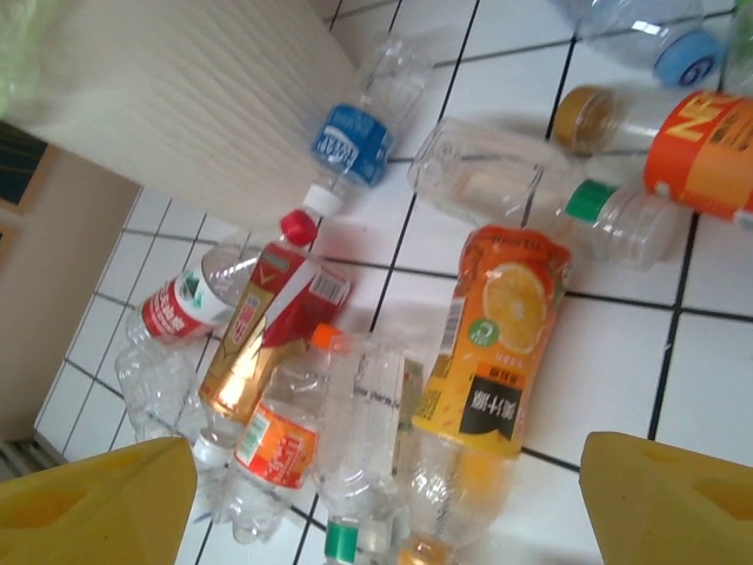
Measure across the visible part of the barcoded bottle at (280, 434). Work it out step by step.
Physical size ≈ 16.0 cm
Edges: (241, 543), (321, 324)
Apparent size = √((321 - 241)² + (543 - 324)²) = 233 px
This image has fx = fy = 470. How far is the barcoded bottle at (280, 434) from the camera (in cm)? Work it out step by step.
Depth = focal length · physical size / apparent size = 470 · 16.0 / 233 = 32.3 cm
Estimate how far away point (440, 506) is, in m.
0.245
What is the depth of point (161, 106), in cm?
31.8
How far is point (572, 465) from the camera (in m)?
0.259
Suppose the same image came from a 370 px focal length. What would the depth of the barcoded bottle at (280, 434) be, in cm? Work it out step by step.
Depth = focal length · physical size / apparent size = 370 · 16.0 / 233 = 25.4 cm
